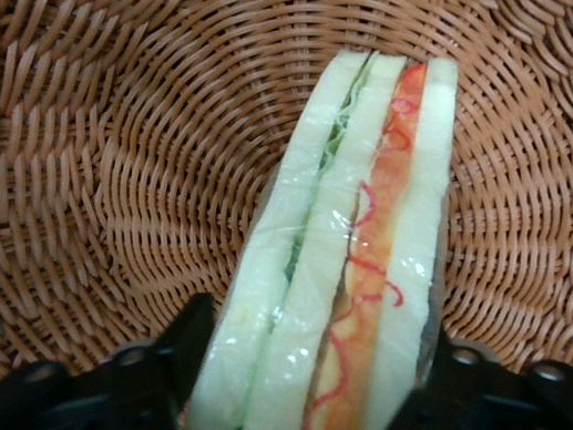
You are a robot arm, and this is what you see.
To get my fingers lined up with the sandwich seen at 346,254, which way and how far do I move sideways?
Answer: Right 1.2 cm.
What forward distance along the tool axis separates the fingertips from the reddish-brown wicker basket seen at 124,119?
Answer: Approximately 3.8 cm.
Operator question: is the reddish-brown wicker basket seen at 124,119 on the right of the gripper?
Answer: No.
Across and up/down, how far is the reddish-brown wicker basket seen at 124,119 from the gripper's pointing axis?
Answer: Left 8.6 cm, then up 7.0 cm.
